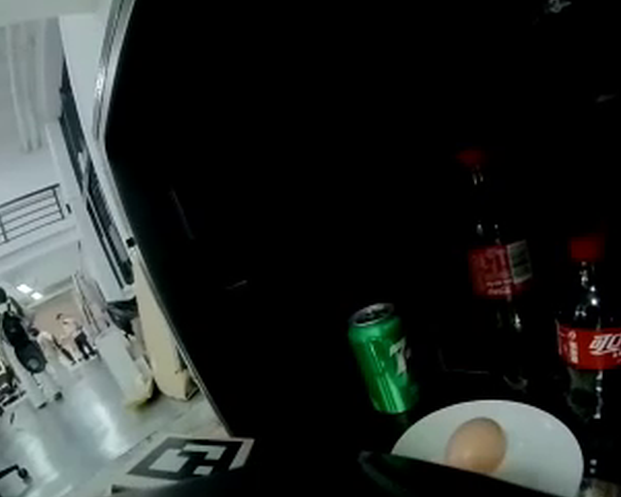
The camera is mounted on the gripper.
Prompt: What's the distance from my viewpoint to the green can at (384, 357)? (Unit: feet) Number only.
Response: 0.9

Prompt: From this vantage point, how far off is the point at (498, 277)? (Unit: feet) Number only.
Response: 0.7

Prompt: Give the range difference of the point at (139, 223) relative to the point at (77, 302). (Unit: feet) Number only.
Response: -14.2

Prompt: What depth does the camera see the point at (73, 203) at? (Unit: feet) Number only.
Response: 16.5

